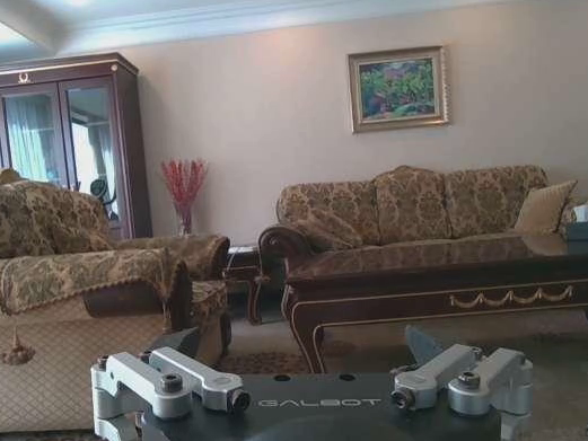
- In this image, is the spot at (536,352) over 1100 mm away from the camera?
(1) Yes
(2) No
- (1)
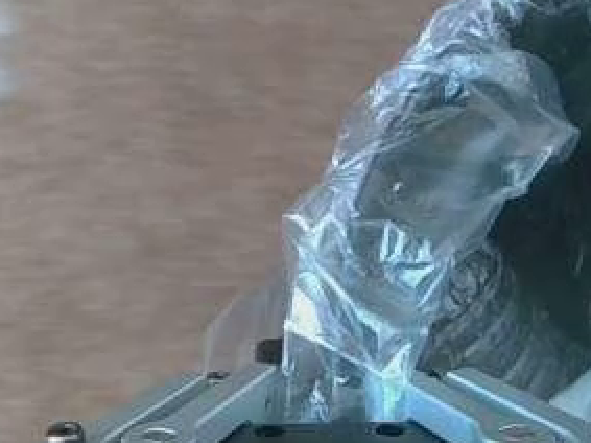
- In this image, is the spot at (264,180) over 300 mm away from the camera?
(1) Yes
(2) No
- (1)
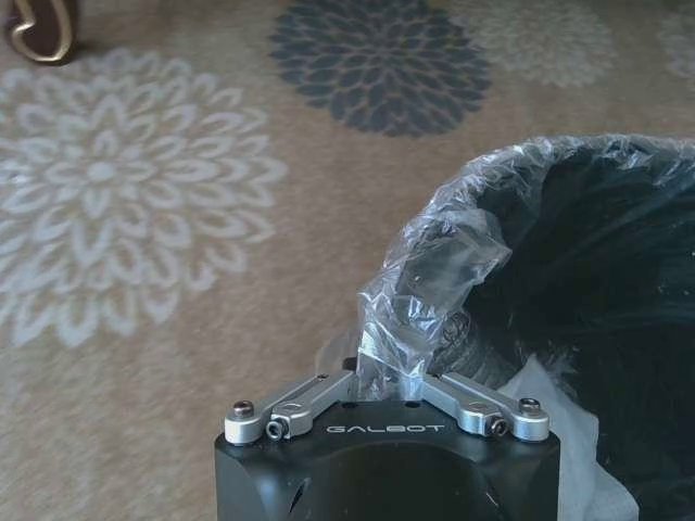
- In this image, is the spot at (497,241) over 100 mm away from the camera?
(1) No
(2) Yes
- (2)
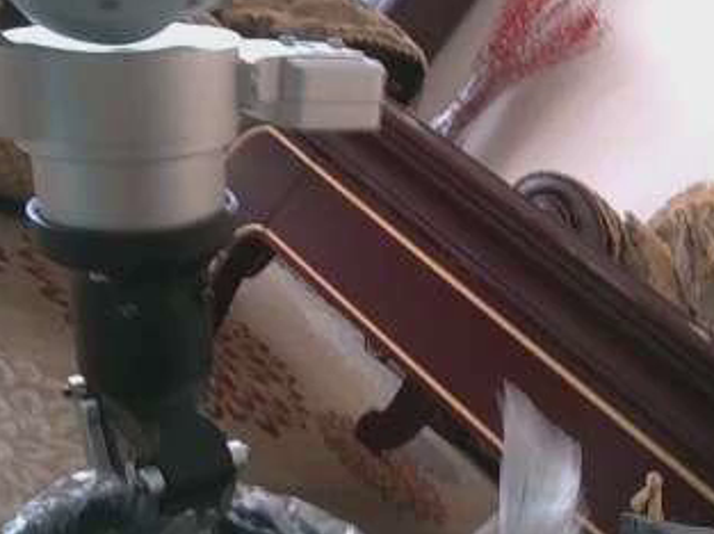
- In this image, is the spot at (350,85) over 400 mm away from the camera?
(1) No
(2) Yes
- (1)
